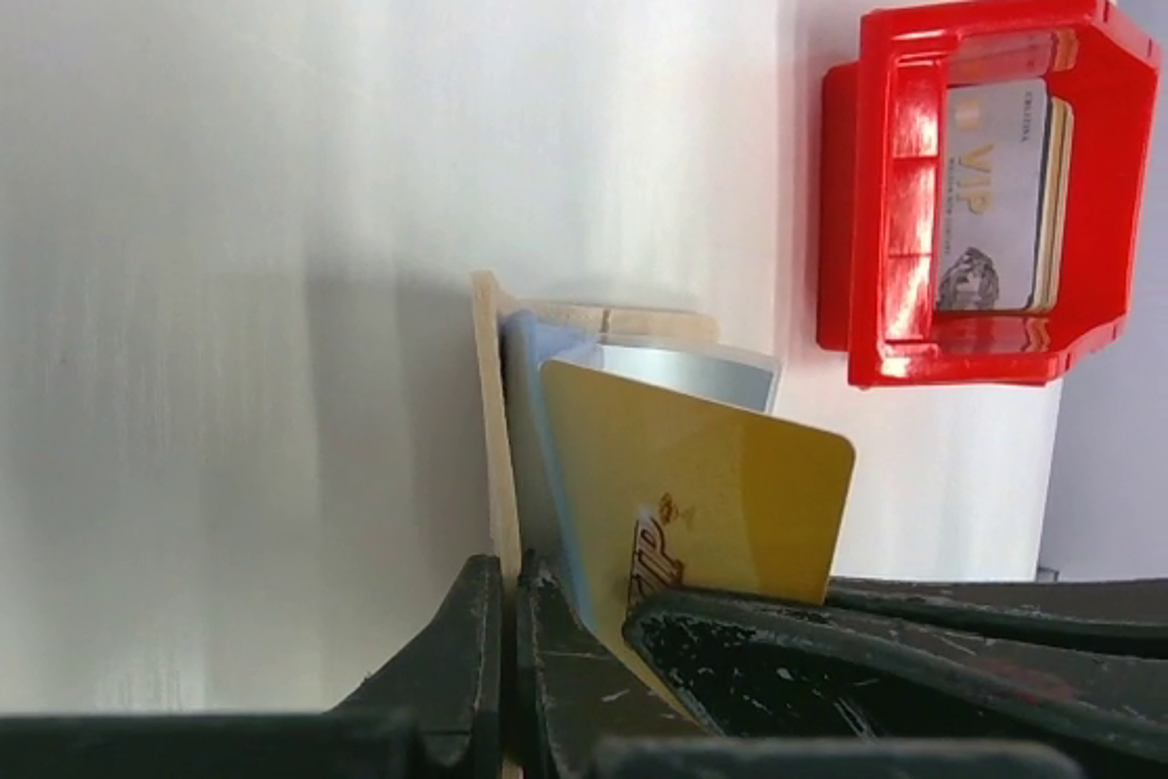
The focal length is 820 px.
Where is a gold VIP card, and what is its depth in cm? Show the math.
Location: (691, 491)
Opposite edges: (569, 518), (826, 587)
Size in the image = sqrt((826 - 569)**2 + (587 - 518)**2) = 266 px
True size ~ 4.2 cm
Distance = focal length * true size / size in the image = 820 * 4.2 / 266 = 12.9 cm
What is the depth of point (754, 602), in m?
0.125
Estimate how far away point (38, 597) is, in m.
0.126
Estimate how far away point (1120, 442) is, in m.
0.672
